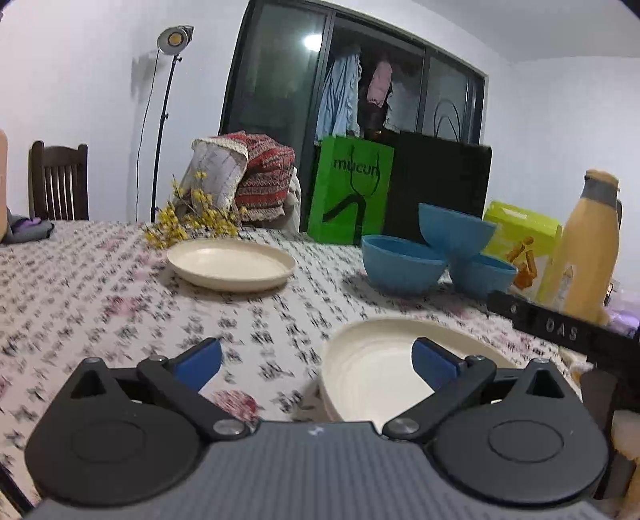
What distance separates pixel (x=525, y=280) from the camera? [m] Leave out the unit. 0.57
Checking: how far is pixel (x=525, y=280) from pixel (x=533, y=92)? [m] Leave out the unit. 2.98
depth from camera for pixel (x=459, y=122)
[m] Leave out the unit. 2.47
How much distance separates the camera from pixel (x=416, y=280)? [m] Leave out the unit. 0.44
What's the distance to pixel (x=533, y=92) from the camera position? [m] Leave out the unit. 2.10
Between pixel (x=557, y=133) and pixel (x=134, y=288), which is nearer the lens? pixel (x=134, y=288)
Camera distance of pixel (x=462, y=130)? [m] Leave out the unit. 2.50
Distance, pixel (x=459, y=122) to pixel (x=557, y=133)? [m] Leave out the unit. 1.05
